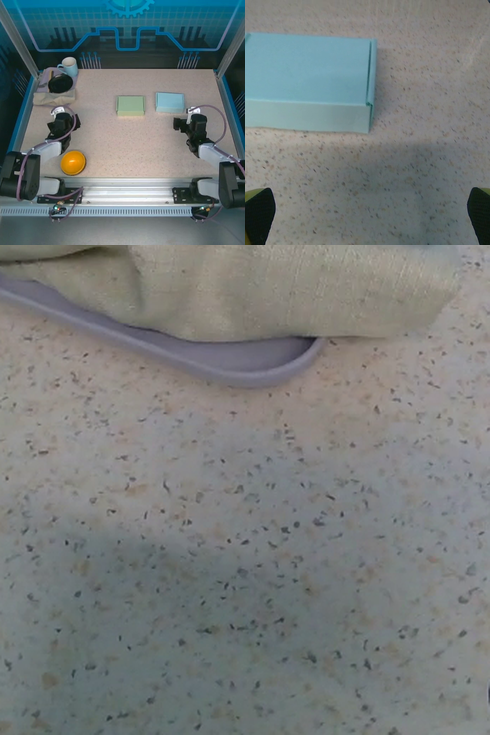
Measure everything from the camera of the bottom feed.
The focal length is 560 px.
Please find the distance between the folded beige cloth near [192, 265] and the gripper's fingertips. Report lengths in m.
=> 0.153 meters.
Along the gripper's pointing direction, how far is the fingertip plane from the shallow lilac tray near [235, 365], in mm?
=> 153 millimeters.
